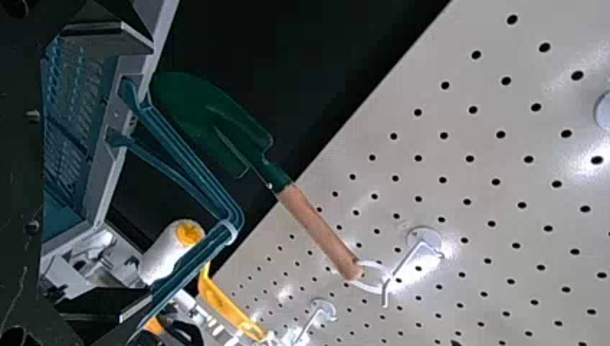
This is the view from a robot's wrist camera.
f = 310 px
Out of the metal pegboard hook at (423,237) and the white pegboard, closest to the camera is the white pegboard.
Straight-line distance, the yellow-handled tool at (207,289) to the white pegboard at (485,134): 11.6 in.
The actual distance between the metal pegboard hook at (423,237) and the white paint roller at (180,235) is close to 9.4 in.
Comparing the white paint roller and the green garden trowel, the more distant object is the white paint roller.
